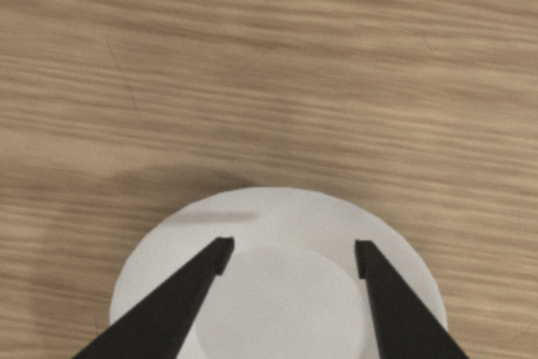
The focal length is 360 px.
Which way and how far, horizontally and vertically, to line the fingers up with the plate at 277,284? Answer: 0.012 meters to the left, 0.039 meters down
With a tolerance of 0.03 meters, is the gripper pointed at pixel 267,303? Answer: Nope
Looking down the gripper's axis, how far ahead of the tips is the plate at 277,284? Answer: 0.029 meters
